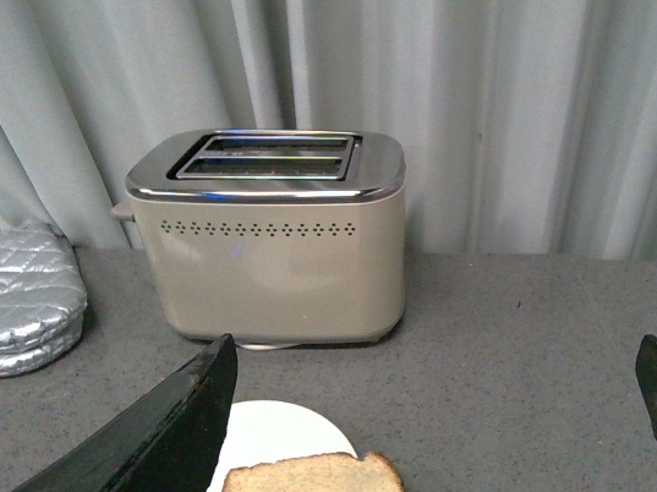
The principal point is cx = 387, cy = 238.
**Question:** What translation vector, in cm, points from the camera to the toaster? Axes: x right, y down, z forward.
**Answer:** (-9.7, -0.8, 41.5)

